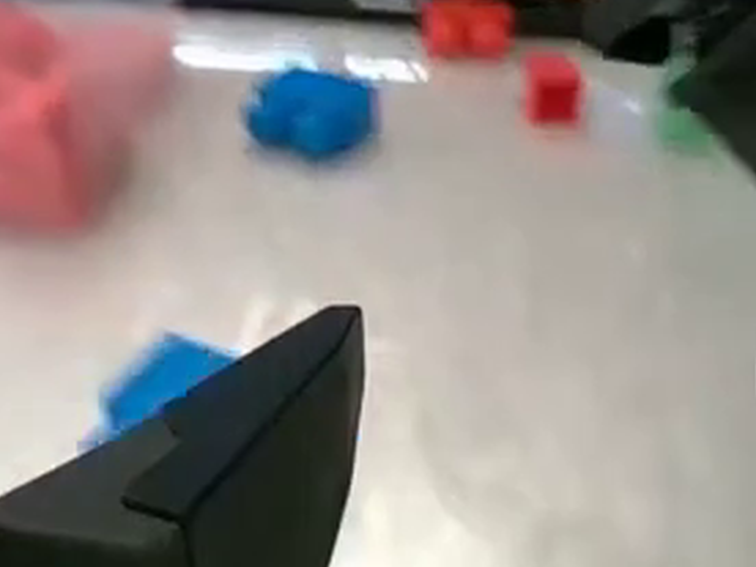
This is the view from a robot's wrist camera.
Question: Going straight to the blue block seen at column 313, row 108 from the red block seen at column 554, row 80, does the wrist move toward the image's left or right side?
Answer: left

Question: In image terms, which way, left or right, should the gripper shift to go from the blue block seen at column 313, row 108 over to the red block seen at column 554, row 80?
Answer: right

